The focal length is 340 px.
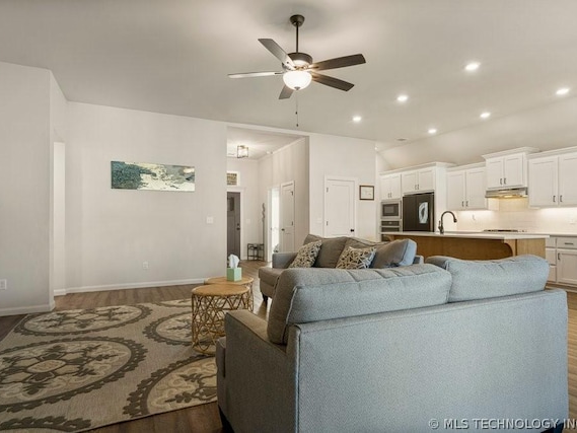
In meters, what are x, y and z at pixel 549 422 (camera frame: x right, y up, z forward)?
(1.27, -1.00, 1.61)

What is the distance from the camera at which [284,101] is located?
5.21 m

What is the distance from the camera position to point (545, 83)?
14.7 ft

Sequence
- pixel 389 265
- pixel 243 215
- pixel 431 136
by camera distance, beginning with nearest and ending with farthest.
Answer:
pixel 389 265 → pixel 431 136 → pixel 243 215

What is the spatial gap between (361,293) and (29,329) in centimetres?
379

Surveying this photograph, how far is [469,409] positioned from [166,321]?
3122 millimetres

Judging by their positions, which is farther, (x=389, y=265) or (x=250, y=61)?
(x=250, y=61)

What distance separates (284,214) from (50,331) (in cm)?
531

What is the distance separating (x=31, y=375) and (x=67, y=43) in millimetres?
3170

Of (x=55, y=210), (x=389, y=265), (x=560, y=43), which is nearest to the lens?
(x=389, y=265)

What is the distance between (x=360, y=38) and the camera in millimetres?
3400

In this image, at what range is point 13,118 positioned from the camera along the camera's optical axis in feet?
13.4

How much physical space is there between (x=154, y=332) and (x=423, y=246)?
4.49m

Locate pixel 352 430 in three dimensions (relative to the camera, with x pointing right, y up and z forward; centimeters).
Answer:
(22, -74, 116)

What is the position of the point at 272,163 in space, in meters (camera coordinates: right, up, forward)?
(-0.42, 1.39, 8.87)

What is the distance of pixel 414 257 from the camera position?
2.91m

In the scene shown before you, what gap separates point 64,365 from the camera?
2.62 meters

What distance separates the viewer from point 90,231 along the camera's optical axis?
17.6ft

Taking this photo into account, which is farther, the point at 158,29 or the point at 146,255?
the point at 146,255

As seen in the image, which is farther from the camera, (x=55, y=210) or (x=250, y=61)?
(x=55, y=210)

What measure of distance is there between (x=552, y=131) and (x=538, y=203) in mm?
1248

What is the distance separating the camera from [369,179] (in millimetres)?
7633

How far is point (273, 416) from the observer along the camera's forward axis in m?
1.21
